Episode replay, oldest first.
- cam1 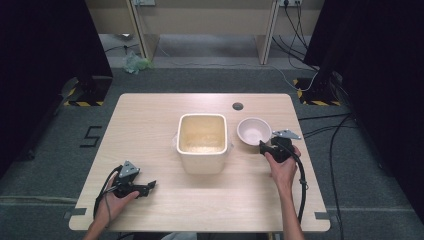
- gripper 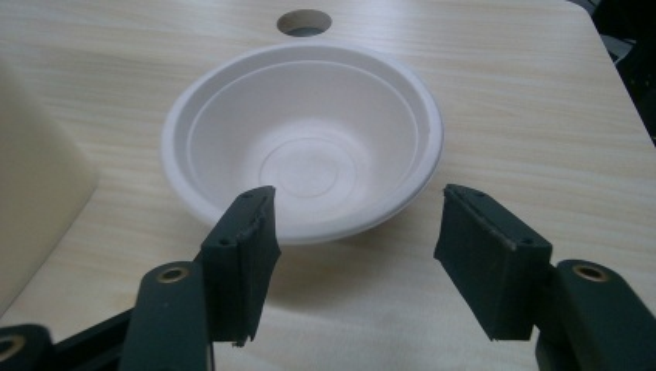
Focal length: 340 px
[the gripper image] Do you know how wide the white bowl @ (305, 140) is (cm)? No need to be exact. 14 centimeters
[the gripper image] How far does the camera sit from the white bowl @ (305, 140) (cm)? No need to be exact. 22 centimeters
